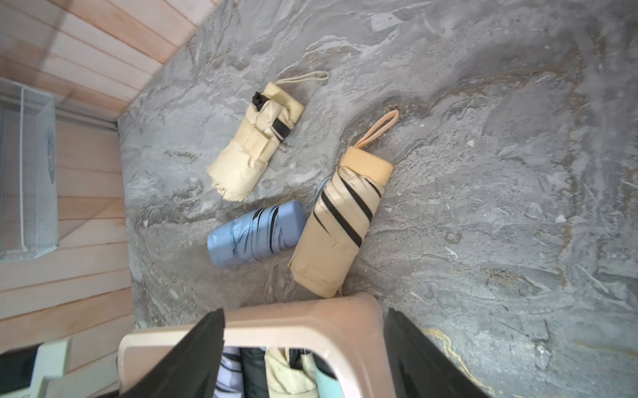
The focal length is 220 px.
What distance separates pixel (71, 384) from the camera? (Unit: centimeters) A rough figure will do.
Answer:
Looks like 50 centimeters.
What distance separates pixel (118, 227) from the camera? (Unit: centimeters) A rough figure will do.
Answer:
Looks like 61 centimeters.
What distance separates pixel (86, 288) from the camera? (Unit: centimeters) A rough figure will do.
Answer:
Looks like 54 centimeters.
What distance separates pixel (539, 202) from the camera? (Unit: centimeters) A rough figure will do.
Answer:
Looks like 19 centimeters.
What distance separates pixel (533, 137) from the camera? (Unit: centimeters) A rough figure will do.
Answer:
Looks like 19 centimeters.
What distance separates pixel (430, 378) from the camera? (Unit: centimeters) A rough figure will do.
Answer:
Looks like 6 centimeters.
